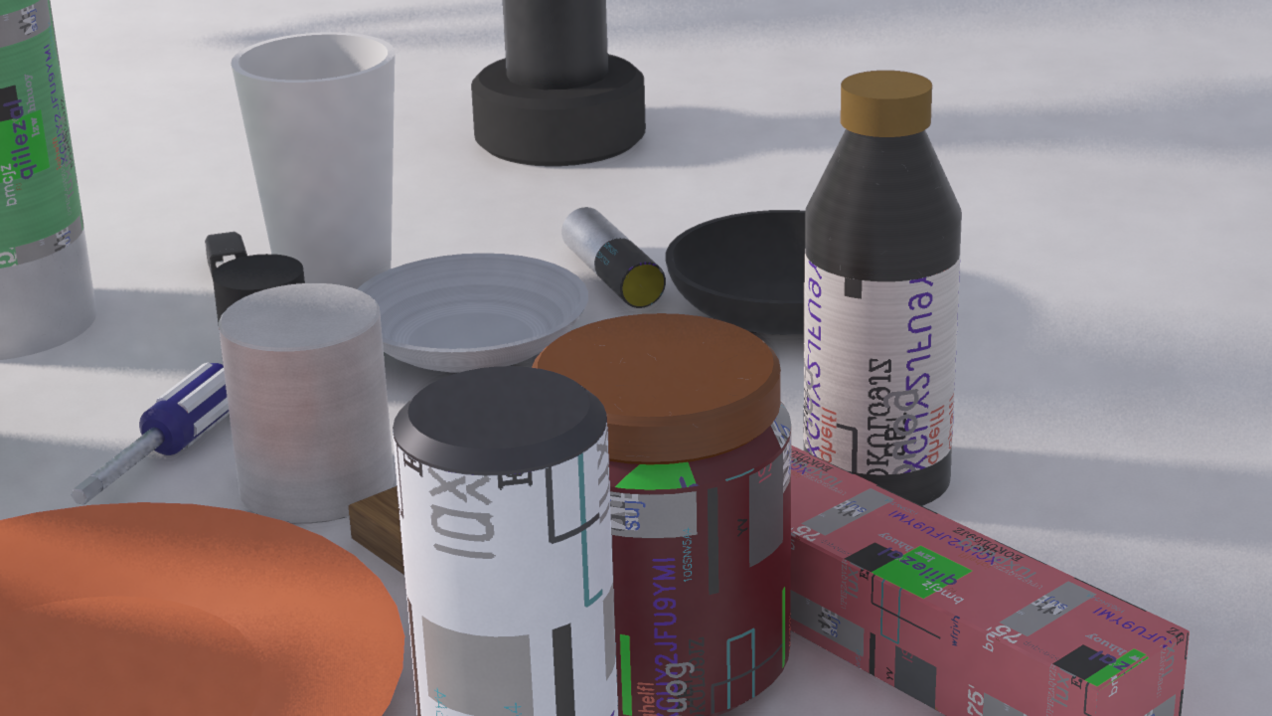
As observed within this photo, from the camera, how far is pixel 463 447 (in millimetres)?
506

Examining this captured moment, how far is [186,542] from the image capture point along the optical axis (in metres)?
0.711

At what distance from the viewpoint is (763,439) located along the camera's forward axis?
60.5 cm

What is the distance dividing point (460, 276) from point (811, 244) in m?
0.228

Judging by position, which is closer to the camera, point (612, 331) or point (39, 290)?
point (612, 331)

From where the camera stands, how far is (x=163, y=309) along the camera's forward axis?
912mm

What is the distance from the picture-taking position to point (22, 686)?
65.0cm

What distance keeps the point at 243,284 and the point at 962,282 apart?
307 mm

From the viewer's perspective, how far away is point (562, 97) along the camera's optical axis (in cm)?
104.2

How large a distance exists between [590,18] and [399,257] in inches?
6.80

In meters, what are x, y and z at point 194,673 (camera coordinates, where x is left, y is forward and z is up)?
(0.136, 0.654, -0.097)

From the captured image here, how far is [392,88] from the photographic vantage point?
873 mm

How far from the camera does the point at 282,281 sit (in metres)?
0.822

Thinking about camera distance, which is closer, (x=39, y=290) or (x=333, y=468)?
(x=333, y=468)

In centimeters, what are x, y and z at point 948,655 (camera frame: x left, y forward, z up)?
(-9.1, 62.0, -8.7)

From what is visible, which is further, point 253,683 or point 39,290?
point 39,290

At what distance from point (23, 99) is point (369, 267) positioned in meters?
0.155
